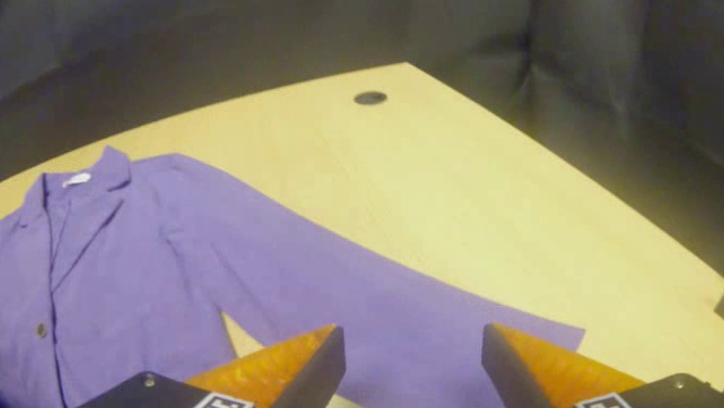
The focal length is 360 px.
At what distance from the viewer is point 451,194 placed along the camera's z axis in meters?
0.334

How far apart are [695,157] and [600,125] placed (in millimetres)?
190

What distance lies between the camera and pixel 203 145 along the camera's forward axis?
45.3cm

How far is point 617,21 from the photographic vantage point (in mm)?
373

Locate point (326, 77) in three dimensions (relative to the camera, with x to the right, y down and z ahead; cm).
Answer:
(-7.3, -26.5, 61.4)

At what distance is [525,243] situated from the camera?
27.7 centimetres

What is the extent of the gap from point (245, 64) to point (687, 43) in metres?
0.732

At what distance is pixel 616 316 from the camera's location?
0.206 metres

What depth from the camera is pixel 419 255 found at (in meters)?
0.283

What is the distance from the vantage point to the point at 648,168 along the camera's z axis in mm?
436

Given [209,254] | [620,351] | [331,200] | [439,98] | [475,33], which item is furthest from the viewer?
[475,33]

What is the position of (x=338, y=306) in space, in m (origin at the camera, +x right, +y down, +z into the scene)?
(-0.020, 0.088, 0.254)

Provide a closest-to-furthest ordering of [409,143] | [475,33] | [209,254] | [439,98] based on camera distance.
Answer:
1. [209,254]
2. [409,143]
3. [439,98]
4. [475,33]

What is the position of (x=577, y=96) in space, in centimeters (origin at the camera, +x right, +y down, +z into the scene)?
(38.5, -21.8, 51.4)

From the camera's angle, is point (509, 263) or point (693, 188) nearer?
point (509, 263)

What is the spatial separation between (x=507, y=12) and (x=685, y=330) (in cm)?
66.1

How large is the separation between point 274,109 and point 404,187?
287 mm

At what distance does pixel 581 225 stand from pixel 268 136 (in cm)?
39.8

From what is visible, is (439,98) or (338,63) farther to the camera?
(338,63)

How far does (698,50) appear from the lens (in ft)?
0.902

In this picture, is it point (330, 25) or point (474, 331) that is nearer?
point (474, 331)

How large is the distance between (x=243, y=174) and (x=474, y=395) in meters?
0.342

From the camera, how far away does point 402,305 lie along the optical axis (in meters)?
0.249
